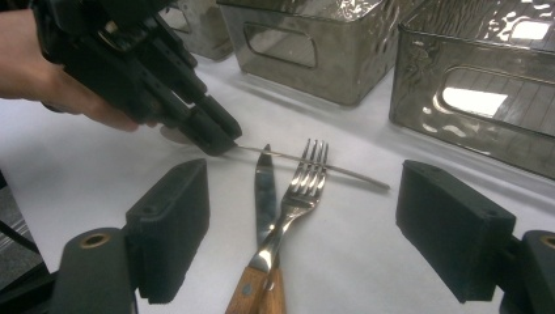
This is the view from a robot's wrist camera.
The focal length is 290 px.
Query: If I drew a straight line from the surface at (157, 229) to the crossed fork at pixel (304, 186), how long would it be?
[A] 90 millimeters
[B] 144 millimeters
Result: B
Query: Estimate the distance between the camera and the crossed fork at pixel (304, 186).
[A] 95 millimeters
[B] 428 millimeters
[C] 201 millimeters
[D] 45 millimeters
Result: C
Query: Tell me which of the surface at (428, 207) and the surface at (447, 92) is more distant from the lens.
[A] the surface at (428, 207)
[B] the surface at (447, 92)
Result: B
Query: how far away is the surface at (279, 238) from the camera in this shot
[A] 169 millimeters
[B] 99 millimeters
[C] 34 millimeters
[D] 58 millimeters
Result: A
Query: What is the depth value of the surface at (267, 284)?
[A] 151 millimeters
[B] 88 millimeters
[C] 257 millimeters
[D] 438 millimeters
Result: A
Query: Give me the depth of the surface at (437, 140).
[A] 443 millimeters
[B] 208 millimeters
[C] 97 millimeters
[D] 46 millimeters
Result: B
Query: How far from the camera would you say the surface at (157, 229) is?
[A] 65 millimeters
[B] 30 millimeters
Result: A
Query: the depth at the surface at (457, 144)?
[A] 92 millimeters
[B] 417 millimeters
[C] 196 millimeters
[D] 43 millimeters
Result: C
